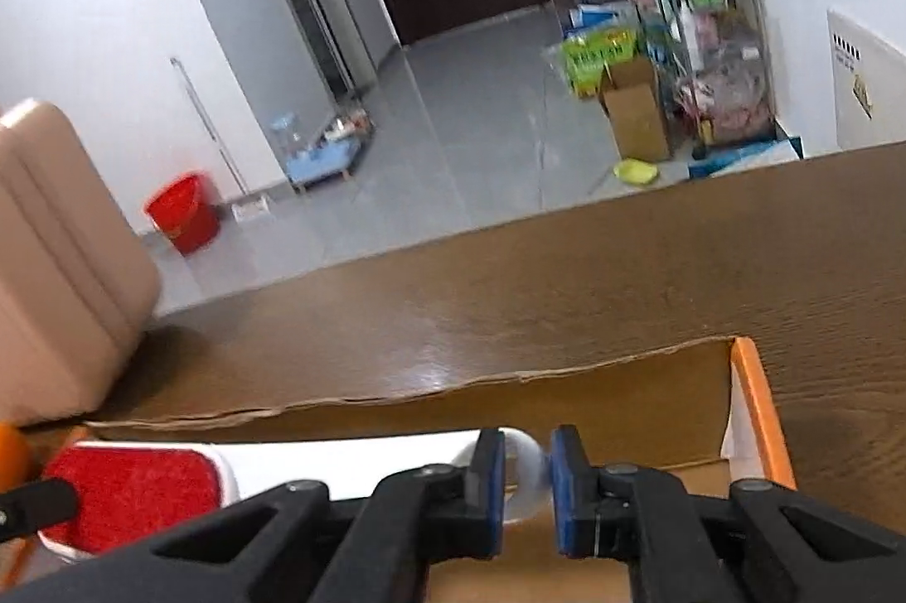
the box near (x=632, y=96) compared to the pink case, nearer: the pink case
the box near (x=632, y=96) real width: 171 millimeters
